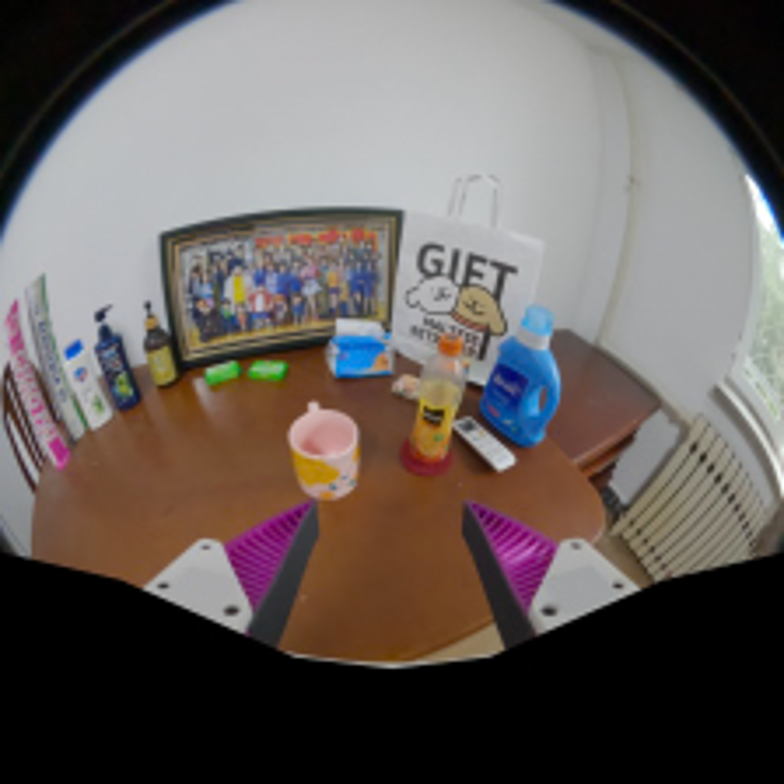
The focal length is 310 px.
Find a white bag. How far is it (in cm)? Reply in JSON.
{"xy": [474, 281], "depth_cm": 58.6}
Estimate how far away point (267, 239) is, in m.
0.62
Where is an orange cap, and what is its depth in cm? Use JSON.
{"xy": [449, 344], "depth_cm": 37.3}
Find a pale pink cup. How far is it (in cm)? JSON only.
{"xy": [323, 442], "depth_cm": 46.2}
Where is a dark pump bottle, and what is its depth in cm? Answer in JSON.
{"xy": [159, 351], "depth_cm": 52.4}
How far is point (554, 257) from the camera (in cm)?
106.9
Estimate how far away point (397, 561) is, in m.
0.35
